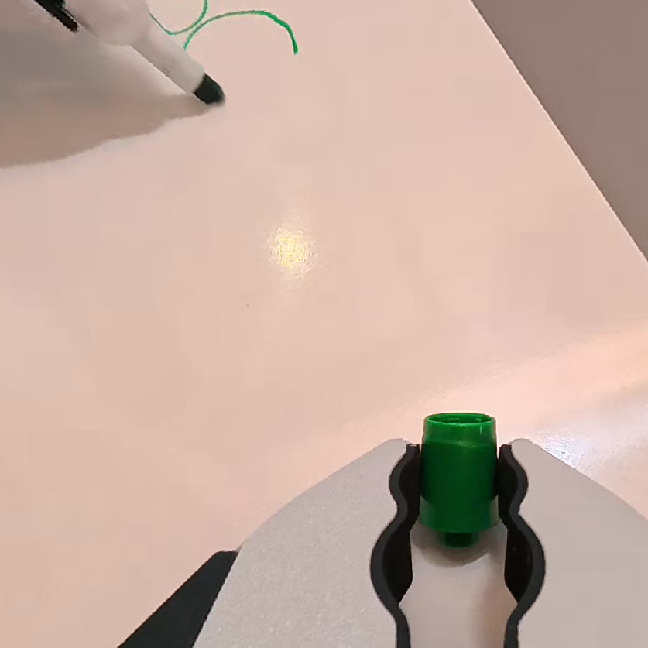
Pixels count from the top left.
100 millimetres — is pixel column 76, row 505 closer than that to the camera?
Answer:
no
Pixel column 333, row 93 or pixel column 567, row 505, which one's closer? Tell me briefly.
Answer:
Pixel column 567, row 505 is closer.
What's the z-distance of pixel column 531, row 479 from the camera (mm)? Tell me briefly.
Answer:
It's about 104 millimetres away.
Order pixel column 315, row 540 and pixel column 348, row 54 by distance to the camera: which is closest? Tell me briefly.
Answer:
Pixel column 315, row 540, I think.
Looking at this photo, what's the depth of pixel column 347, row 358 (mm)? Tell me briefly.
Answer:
That's 166 millimetres.
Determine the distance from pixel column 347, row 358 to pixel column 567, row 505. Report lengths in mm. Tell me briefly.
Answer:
It's about 80 millimetres.
